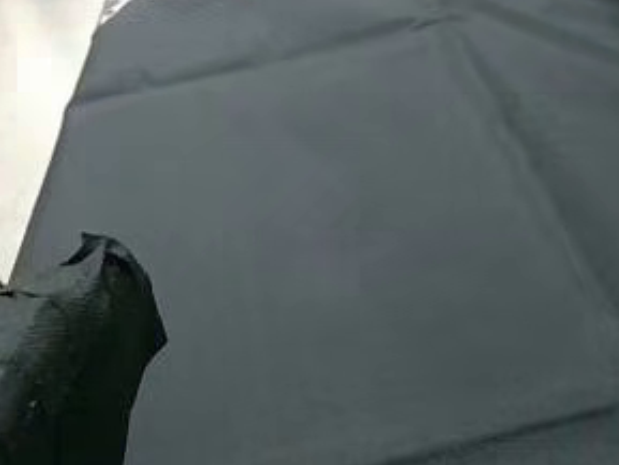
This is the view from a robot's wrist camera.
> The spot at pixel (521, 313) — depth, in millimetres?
198 millimetres
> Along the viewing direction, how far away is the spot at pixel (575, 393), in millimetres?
176 millimetres
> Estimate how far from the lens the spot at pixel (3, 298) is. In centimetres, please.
8.3 centimetres
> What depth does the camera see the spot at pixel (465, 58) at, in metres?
0.307 metres
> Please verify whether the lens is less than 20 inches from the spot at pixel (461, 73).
Yes
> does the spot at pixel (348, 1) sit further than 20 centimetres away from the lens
Yes
